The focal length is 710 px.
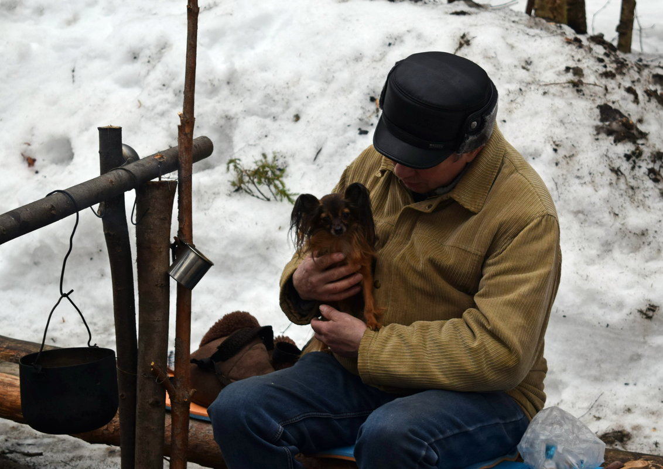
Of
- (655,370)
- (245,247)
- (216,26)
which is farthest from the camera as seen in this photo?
(216,26)

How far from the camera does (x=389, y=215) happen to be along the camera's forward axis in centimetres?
295

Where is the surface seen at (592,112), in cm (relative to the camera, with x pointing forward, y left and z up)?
(591, -218, 102)

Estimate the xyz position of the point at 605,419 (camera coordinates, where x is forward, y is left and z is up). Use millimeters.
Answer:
(4230, -1637, -1107)

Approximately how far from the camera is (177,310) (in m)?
2.80

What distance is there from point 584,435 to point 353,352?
3.30ft

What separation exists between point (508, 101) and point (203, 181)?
8.79 feet

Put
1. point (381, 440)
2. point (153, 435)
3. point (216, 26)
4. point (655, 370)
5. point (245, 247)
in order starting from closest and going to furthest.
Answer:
point (381, 440) → point (153, 435) → point (655, 370) → point (245, 247) → point (216, 26)

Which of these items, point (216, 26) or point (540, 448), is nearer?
point (540, 448)

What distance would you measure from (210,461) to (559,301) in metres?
2.74

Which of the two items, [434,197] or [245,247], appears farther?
[245,247]

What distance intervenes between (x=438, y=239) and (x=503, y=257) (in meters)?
0.30

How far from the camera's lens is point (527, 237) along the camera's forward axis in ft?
8.16

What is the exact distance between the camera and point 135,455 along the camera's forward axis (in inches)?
114

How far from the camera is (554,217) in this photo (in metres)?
2.54

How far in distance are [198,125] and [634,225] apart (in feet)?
12.3

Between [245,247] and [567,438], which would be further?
[245,247]

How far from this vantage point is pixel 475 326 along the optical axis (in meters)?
2.51

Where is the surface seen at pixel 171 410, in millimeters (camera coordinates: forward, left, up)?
(3031, 686, -753)

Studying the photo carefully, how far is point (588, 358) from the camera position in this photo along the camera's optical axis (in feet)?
15.4

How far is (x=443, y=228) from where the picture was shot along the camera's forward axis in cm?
273

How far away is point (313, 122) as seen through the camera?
630 cm

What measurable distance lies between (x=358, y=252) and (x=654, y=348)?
2815mm
